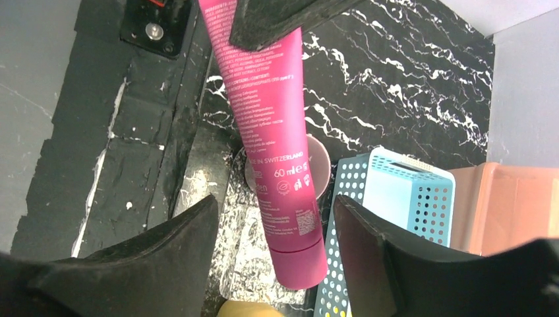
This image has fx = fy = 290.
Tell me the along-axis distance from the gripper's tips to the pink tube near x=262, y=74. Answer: 2.6 centimetres
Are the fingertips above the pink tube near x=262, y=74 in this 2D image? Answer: no
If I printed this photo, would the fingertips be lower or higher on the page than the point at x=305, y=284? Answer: higher
